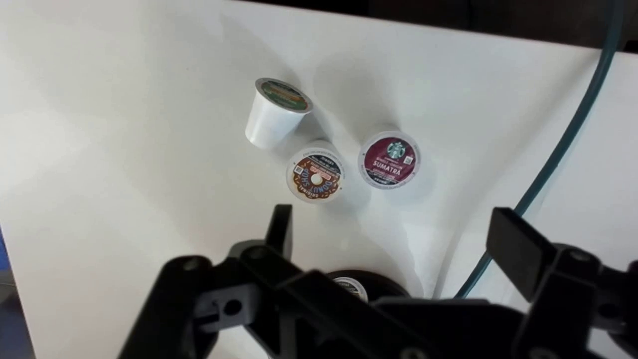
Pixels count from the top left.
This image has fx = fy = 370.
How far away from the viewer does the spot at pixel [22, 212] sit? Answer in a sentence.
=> The camera is 384mm from the spot at pixel [22, 212].
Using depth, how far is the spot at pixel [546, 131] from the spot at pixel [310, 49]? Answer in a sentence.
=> It comes to 216mm.
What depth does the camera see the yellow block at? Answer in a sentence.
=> I don't see the yellow block anywhere in the frame.
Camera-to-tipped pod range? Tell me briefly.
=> Looks like 281mm.
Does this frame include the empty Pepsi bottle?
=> no
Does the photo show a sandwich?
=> no
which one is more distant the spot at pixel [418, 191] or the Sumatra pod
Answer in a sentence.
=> The spot at pixel [418, 191] is the more distant one.
